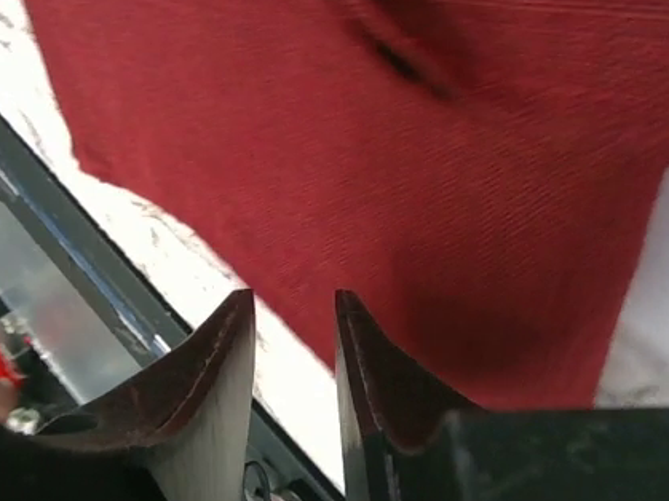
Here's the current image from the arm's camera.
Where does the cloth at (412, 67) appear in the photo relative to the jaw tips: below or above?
above

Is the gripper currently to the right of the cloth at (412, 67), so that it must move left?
no

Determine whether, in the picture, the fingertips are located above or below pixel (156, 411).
above

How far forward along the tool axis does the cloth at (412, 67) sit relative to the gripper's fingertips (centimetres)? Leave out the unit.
2.5

